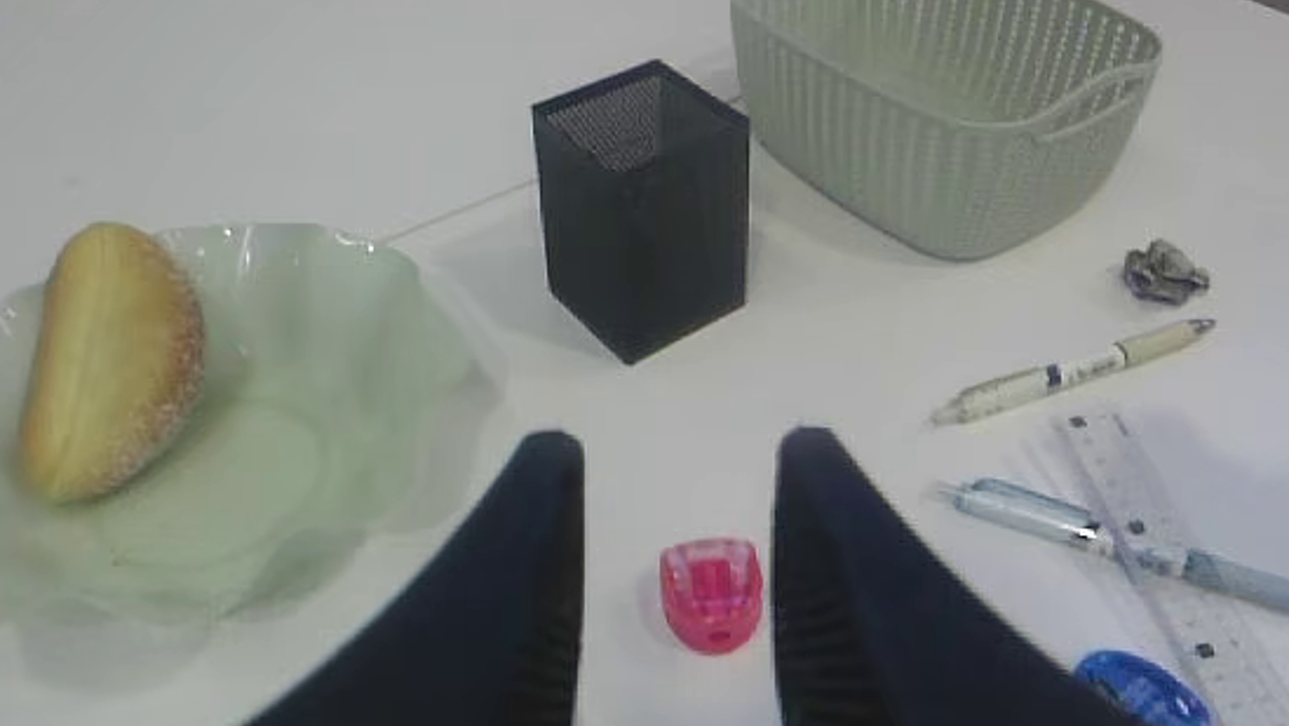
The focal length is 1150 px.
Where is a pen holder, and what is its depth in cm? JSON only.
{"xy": [637, 280], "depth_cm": 50.6}
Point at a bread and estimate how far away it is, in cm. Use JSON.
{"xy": [116, 381], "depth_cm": 45.2}
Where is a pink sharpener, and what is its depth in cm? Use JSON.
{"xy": [710, 576], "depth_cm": 41.9}
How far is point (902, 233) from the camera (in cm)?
59.3
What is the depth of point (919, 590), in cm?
8.6
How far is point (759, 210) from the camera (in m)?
0.629
